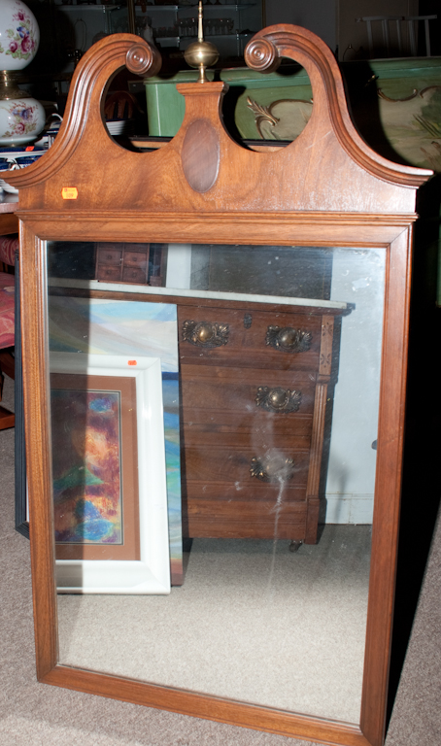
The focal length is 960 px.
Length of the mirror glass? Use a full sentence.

Tip to tip, the mirror glass measures about 0.84 m.

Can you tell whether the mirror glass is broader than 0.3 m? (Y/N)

Y

